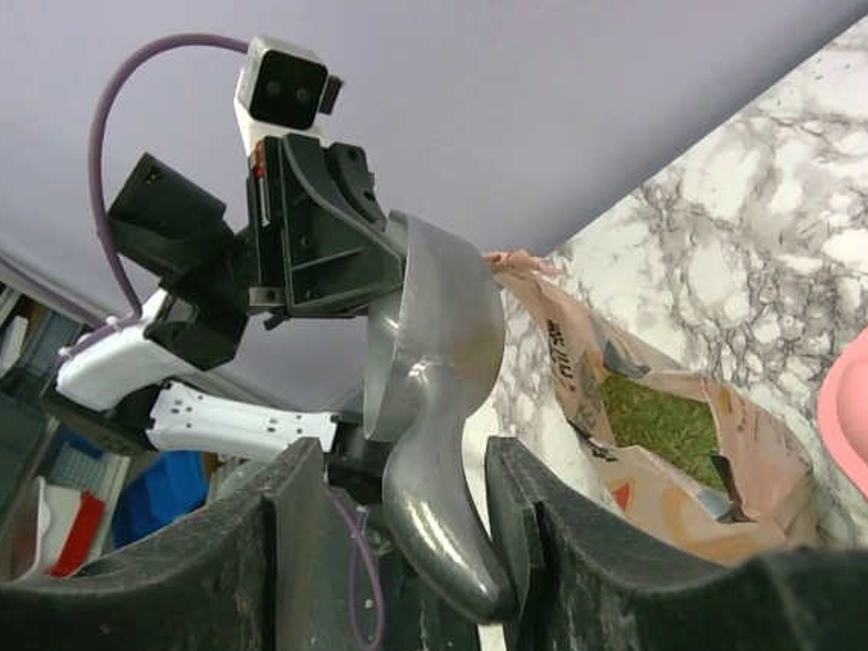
What forward advance puts the fingertips level with the grey metal scoop? Use millimeters.
Answer: Roughly 46 millimetres ahead of the tips.
